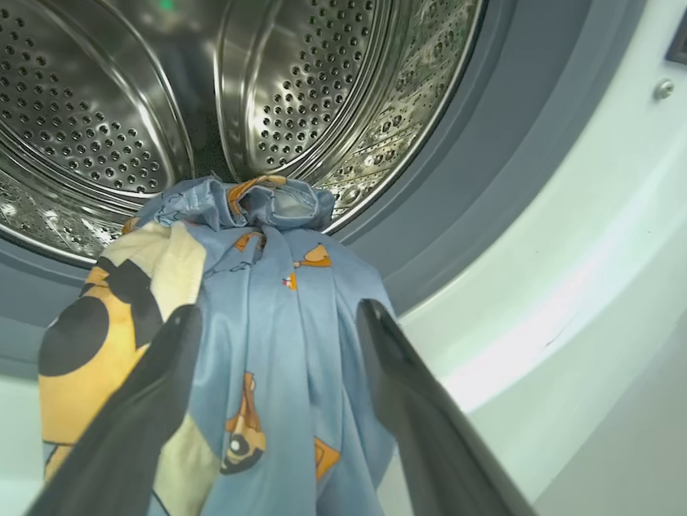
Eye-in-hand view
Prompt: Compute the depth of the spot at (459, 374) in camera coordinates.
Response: About 22.5 centimeters.

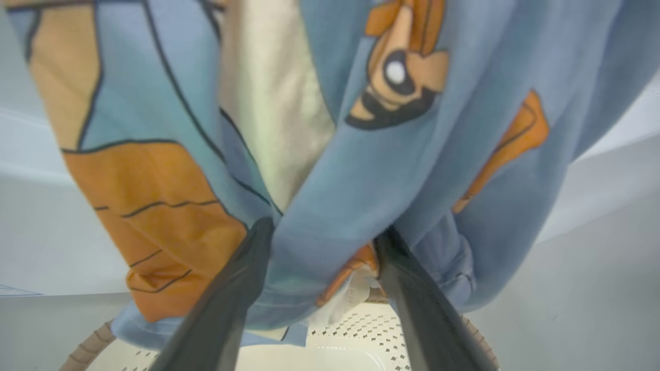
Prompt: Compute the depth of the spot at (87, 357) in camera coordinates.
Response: About 14.7 centimeters.

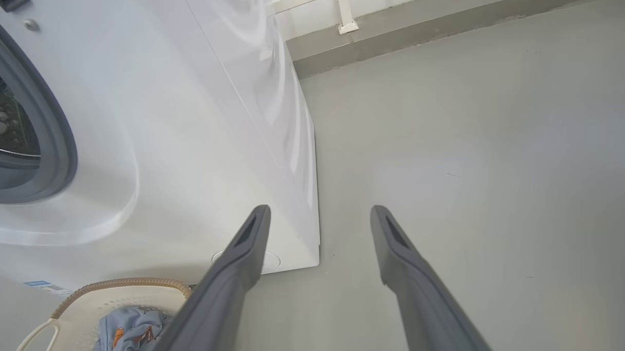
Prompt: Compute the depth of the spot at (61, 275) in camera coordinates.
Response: About 40.4 centimeters.

